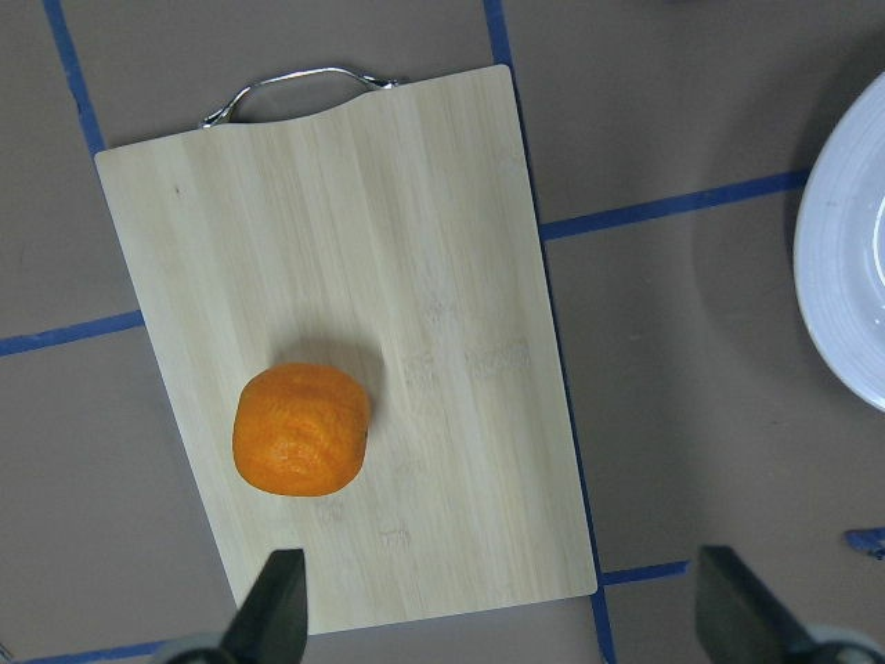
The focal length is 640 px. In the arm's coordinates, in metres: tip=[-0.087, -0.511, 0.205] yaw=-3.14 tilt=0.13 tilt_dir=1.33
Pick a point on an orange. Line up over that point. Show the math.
Orange: pixel (302, 414)
Where the gripper would land: (481, 339)
Error right in the image ≈ -0.093 m
Error up in the image ≈ -0.022 m
Image right, in the arm's axes = (cos(yaw), sin(yaw)) = (cos(-3.14), sin(-3.14)) = (-1.000, -0.002)
Image up, in the arm's axes = (-sin(yaw), cos(yaw)) = (0.002, -1.000)
Move = error right × image right + error up × image up = -0.093 × (-1.000, -0.002) + (-0.022) × (0.002, -1.000) = (0.093, 0.022) m
Target = tip + move = (-0.087, -0.511) + (0.093, 0.022) = (0.006, -0.489) m
Length of the move = √(0.093² + 0.022²) = 0.096 m
Lined up to begin with (within 0.02 m)? 0.096 ≥ 0.02, so no
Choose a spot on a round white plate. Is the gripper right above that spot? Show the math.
Round white plate: pixel (840, 231)
Where the gripper would land: (481, 339)
Error right in the image ≈ 0.191 m
Error up in the image ≈ 0.063 m
Image right, in the arm's axes = (cos(yaw), sin(yaw)) = (cos(-3.14), sin(-3.14)) = (-1.000, -0.002)
Image up, in the arm's axes = (-sin(yaw), cos(yaw)) = (0.002, -1.000)
Move = error right × image right + error up × image up = 0.191 × (-1.000, -0.002) + 0.063 × (0.002, -1.000) = (-0.191, -0.063) m
Target = tip + move = (-0.087, -0.511) + (-0.191, -0.063) = (-0.278, -0.574) m
Length of the move = √((-0.191)² + (-0.063)²) = 0.201 m
Lined up (within 0.02 m)? 0.201 ≥ 0.02, so no
